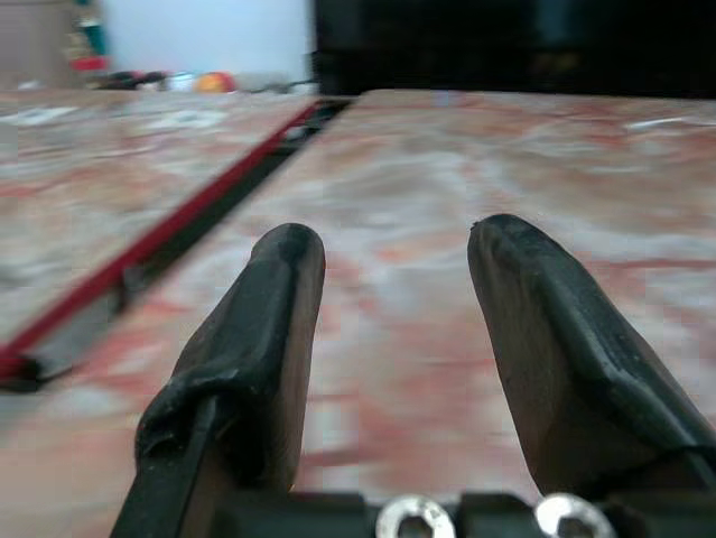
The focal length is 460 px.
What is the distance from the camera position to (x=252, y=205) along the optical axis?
16.12 inches

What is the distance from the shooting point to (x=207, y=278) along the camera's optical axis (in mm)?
302

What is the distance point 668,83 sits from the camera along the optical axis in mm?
871

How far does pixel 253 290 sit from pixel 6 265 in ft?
1.273

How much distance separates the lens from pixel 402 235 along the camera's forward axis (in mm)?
351

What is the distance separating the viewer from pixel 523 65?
89.5 centimetres

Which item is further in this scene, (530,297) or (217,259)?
(217,259)

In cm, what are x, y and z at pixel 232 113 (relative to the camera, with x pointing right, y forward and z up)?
(-24.9, 89.2, 30.7)

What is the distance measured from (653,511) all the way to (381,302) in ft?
0.685

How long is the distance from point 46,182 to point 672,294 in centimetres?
61.5

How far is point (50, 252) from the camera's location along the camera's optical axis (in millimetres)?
369

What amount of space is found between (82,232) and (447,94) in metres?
0.715

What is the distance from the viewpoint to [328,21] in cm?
90.5

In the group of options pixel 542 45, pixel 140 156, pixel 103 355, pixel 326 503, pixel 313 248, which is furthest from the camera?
pixel 542 45

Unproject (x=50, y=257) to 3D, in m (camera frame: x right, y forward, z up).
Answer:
(-0.246, 0.361, 0.009)

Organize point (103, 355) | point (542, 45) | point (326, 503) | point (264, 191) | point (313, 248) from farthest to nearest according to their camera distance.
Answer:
point (542, 45) > point (264, 191) > point (103, 355) > point (313, 248) > point (326, 503)

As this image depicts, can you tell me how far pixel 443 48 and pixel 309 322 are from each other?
94.6cm

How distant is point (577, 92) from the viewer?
908 millimetres

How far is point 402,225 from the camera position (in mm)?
368

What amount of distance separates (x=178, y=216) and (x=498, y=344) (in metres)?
0.389

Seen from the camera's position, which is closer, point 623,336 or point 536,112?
point 623,336

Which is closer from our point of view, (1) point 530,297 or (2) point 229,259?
(1) point 530,297

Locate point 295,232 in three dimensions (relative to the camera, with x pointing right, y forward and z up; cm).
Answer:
(-1.3, 9.1, 0.7)
